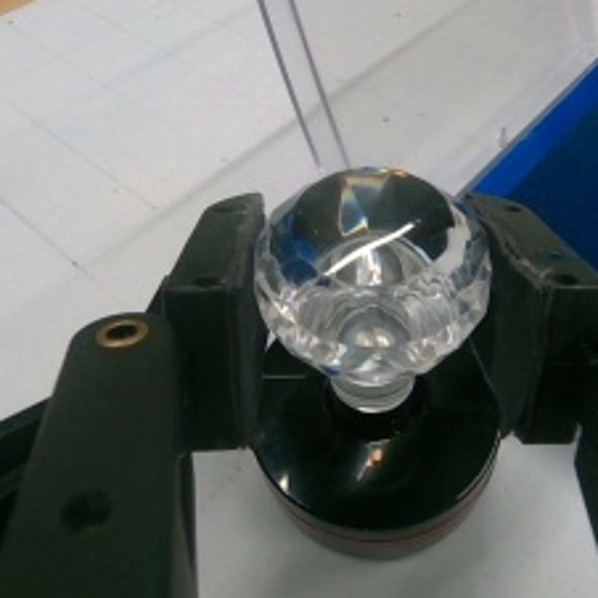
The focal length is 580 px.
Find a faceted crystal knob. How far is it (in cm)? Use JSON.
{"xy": [369, 250], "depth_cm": 8.4}
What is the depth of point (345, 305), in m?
0.082
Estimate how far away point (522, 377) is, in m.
0.084
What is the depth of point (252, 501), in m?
0.128
